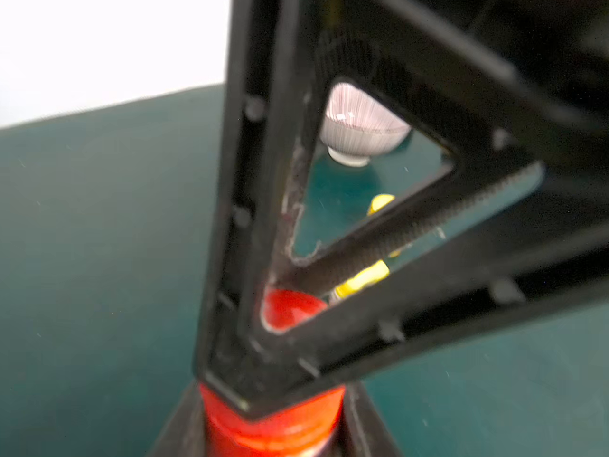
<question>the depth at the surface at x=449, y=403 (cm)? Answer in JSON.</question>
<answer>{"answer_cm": 19.4}</answer>
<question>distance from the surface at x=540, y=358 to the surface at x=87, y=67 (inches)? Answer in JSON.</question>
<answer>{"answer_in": 19.8}</answer>
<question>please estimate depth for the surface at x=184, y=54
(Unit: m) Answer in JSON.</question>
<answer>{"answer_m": 0.430}</answer>
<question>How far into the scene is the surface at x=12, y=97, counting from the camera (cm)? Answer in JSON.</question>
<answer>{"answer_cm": 31.4}</answer>
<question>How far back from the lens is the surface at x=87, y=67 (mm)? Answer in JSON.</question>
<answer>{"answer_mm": 351}</answer>
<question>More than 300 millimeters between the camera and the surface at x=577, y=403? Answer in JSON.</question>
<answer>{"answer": false}</answer>
